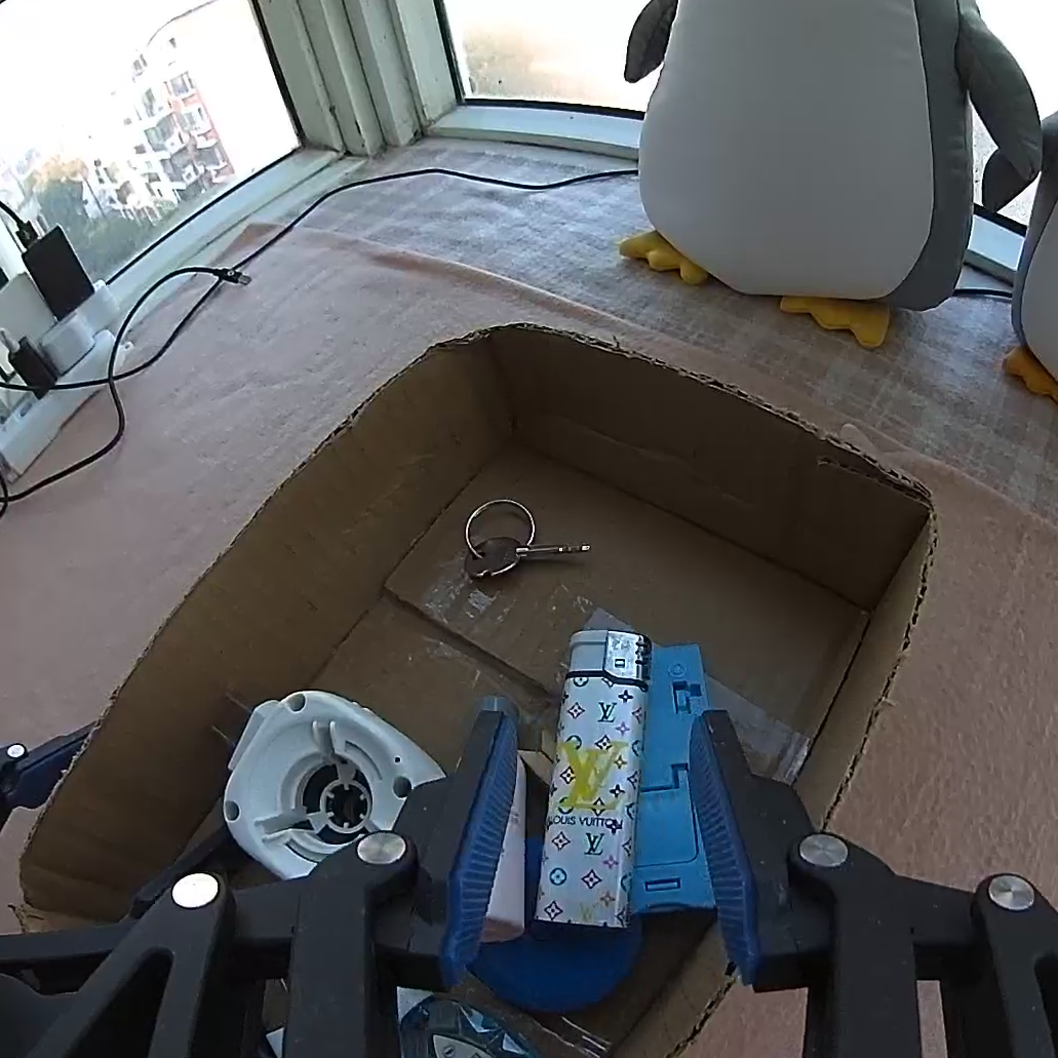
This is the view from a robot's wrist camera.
Q1. Confirm or deny: the patterned lighter is wider than 0.01 m. Reply YES or NO.
A1. YES

Q2. Estimate the real-world distance between the cardboard box at (738, 532) and the patterned lighter at (584, 856). Tell me briefly.
A2. It comes to 0.119 m.

Q3. Which one is closer to the lens, the patterned lighter or the cardboard box at (738, 532), in this image? Tell me briefly.
A3. Pretty sure it's the patterned lighter.

